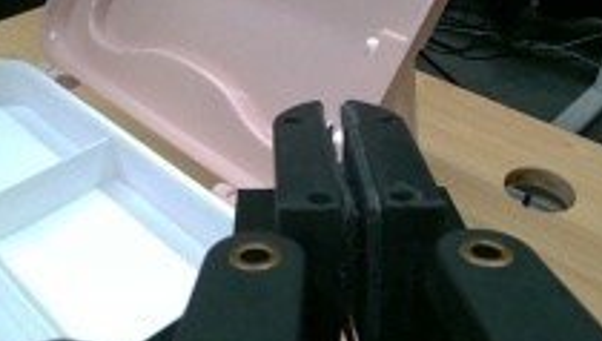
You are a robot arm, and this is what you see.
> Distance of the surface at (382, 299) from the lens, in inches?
3in
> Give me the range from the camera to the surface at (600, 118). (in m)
1.70m
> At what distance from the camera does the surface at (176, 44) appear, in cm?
31cm
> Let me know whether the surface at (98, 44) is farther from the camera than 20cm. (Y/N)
Y
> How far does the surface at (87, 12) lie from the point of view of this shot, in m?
0.34m
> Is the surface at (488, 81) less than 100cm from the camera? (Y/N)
N
